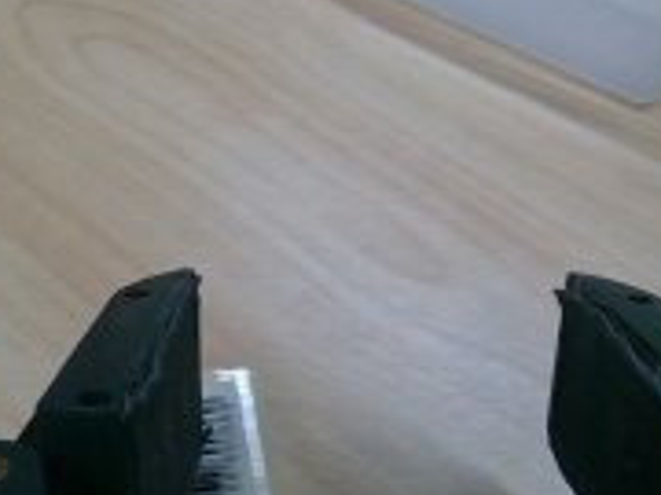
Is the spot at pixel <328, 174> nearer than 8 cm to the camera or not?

no

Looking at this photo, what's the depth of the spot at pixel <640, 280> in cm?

14

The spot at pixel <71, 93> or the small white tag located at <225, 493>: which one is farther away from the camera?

spot at pixel <71, 93>

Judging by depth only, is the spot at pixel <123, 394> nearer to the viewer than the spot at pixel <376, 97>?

yes

